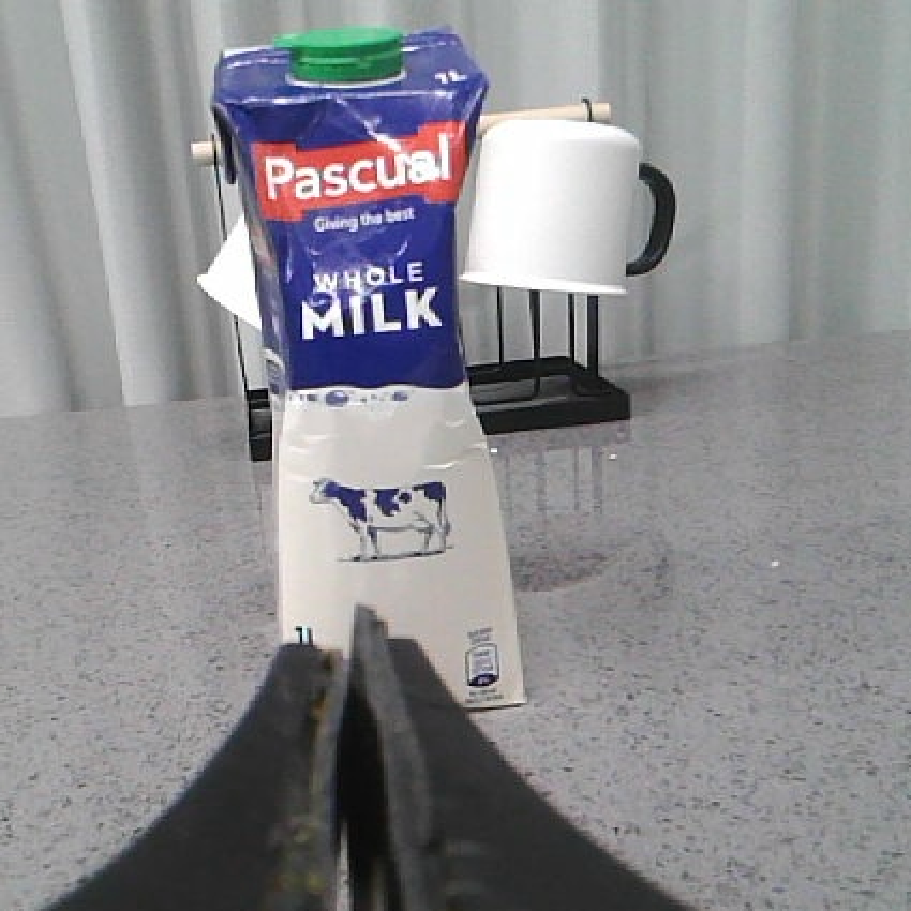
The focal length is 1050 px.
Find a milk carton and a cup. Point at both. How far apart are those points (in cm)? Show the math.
Milk carton: at (346, 123), depth ≈ 26.8 cm
Cup: at (554, 181), depth ≈ 54.2 cm
Difference across the image ≈ 12.3 cm
Depth difference = 54.2 - 26.8 = 27.4 cm
Total distance = sqrt(difference across the image^2 + depth difference^2) = sqrt(12.3^2 + 27.4^2) = 30.0 cm
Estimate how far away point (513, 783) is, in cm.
8.2
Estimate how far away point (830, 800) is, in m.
0.274
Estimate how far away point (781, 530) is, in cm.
44.6
